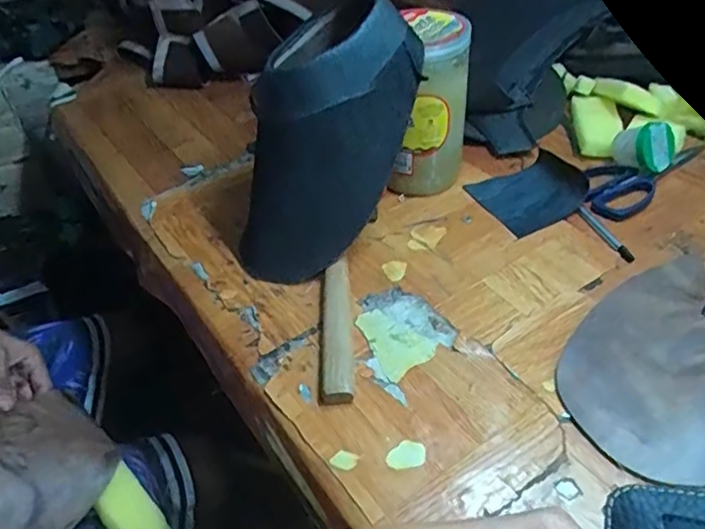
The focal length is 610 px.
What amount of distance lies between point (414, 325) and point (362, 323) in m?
0.044

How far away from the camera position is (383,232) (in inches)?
24.31

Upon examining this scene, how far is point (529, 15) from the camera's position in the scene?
832 millimetres

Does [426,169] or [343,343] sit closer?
[343,343]

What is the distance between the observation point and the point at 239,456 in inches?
47.76

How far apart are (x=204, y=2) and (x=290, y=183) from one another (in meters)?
0.610

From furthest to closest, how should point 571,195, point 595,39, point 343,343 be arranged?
point 595,39 > point 571,195 > point 343,343

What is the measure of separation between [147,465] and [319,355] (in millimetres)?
315

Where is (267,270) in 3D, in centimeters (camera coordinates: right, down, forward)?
(-8.0, 0.6, 57.0)

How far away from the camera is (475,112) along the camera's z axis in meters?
0.758

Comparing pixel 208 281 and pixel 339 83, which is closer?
pixel 339 83

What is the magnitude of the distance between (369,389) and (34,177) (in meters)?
0.951

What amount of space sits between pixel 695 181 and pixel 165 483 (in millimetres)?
667

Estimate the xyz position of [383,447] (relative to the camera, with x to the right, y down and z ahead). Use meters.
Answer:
(0.022, 0.131, 0.435)

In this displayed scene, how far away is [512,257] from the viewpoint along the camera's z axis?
58.0 cm

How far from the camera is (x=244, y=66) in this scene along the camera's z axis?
933 mm

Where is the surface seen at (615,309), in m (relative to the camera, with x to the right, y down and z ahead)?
(0.218, 0.037, 0.507)

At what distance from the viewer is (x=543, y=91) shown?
2.587 ft

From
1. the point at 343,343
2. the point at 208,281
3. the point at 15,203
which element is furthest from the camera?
the point at 15,203

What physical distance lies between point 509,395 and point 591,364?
2.69 inches

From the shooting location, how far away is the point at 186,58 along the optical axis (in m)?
0.919

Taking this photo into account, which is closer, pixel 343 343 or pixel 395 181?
pixel 343 343

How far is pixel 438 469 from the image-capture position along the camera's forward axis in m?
0.420
